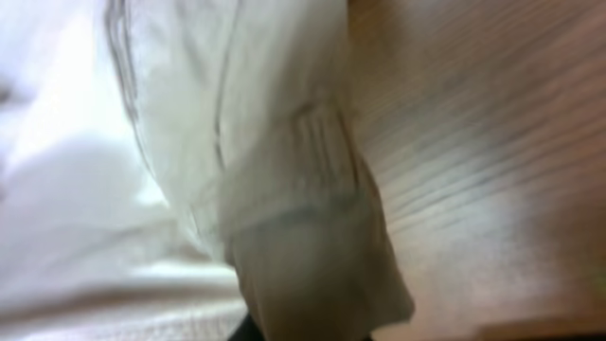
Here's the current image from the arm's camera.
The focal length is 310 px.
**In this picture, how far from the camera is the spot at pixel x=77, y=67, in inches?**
10.0 in.

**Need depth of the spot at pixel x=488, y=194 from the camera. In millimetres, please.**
195 mm.

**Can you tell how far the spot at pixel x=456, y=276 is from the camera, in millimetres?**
228 mm.

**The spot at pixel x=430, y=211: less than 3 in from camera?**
No.

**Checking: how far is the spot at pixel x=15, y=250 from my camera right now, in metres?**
0.340 m.

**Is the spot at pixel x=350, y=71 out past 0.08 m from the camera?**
Yes.

